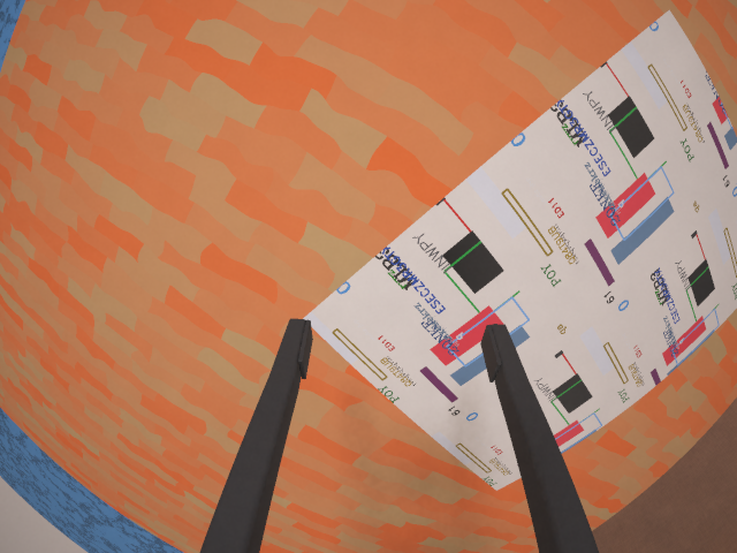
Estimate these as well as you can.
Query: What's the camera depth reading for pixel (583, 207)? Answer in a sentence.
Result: The camera is 6.7 inches from pixel (583, 207).
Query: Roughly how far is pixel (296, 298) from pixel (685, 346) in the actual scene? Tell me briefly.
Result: Around 10.8 inches.
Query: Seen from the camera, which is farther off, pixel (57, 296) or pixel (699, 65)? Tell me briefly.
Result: Probably pixel (57, 296).
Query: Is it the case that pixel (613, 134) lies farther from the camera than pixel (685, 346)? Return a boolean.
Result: False
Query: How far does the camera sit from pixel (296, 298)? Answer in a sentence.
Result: It's 8.1 inches away.
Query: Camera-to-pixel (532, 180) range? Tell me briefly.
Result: Close to 6.7 inches.
